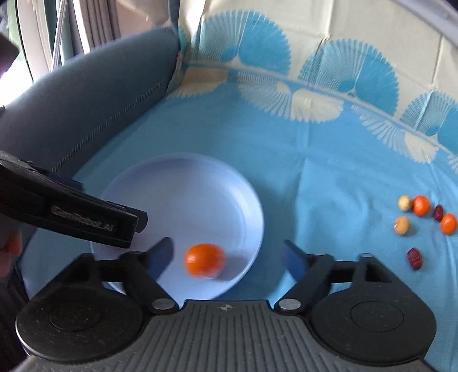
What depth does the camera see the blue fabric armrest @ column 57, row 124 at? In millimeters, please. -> 237 millimeters
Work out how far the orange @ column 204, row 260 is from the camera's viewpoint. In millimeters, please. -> 180 millimeters
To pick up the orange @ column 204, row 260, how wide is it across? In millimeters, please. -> 37 millimeters
